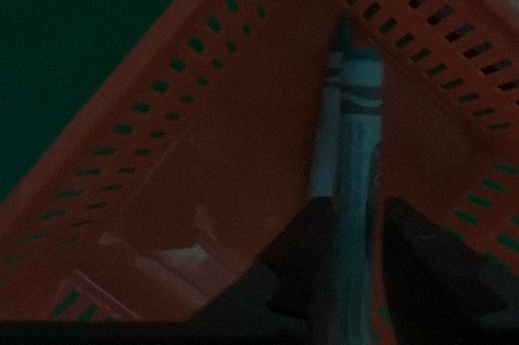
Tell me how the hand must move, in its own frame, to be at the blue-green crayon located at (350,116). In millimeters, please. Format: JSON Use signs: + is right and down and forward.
{"right_mm": -4, "down_mm": -26, "forward_mm": -2}
